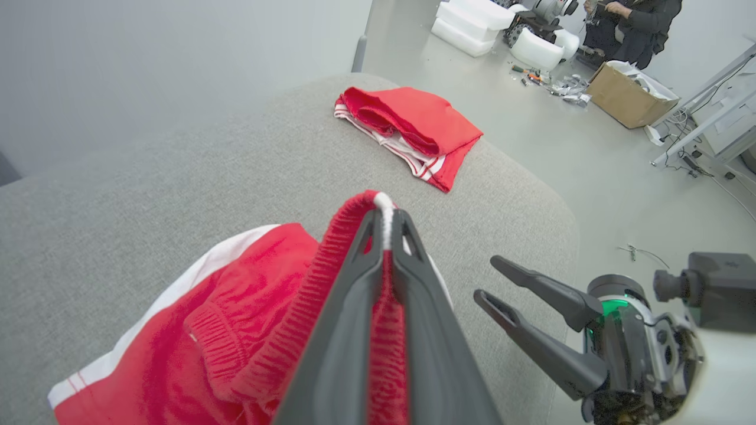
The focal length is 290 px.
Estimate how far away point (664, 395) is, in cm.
14.5
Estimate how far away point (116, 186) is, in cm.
25.0
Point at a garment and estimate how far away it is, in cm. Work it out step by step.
Pixel: (403, 115)
Opposite edges: (368, 92), (462, 162)
Apparent size = √((462 − 368)² + (162 − 92)²) = 117 px
True size ≈ 16.2 cm
Depth = focal length × true size / apparent size = 290 × 16.2 / 117 = 40.2 cm
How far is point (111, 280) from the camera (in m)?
0.196
